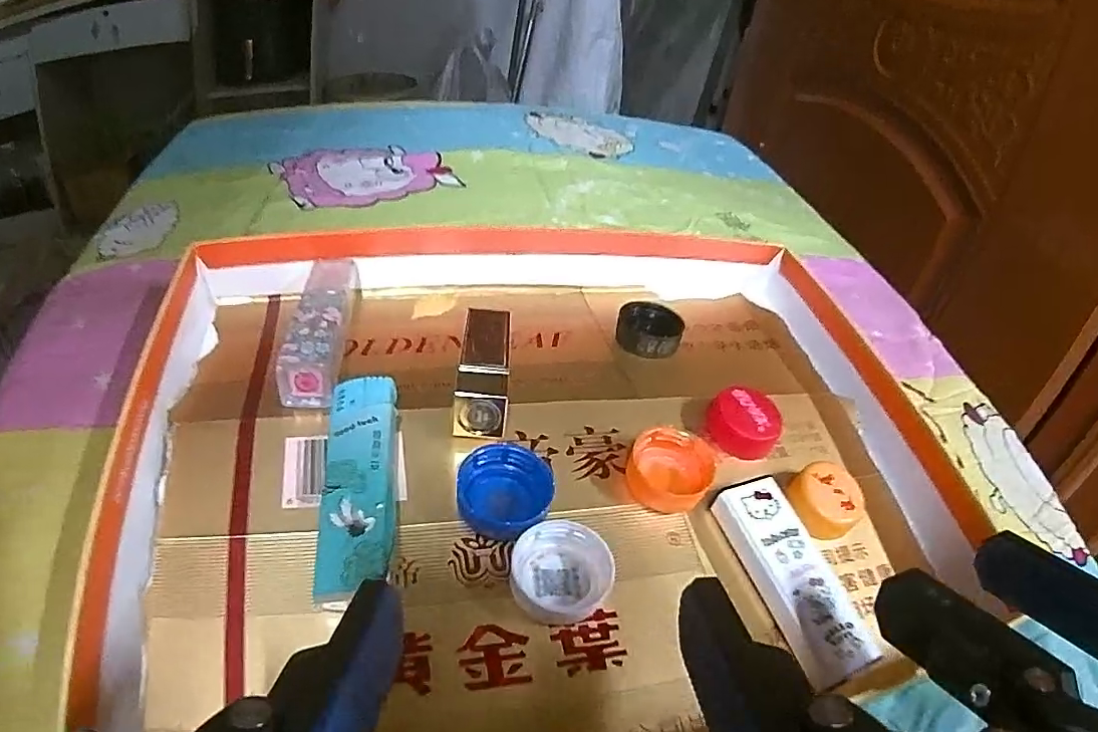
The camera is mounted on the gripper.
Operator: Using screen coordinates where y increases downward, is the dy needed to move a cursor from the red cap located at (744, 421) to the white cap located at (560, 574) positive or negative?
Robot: positive
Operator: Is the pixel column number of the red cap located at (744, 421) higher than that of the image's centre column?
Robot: yes
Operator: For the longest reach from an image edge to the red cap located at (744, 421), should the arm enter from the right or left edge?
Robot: left
